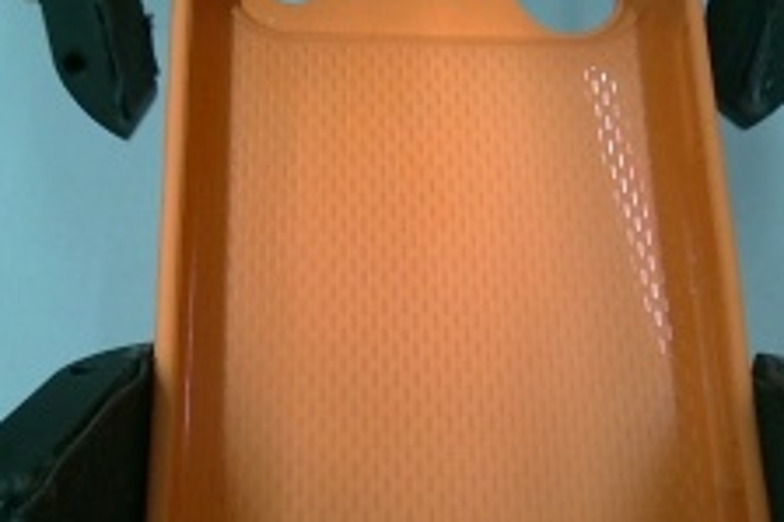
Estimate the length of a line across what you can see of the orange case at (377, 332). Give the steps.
Physical size ≈ 6.9 cm
Endpoints: (159, 332), (740, 332)
Size in the image = 740 − 159 = 581 px
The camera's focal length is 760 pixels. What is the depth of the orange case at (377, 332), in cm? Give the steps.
Distance from the camera = focal length × physical size / size in the image = 760 × 6.9 / 581 = 9.0 cm
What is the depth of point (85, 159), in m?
0.205
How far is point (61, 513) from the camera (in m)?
0.065
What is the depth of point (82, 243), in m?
0.199
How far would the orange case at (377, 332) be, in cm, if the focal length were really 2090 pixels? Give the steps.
Distance from the camera = focal length × physical size / size in the image = 2090 × 6.9 / 581 = 24.8 cm
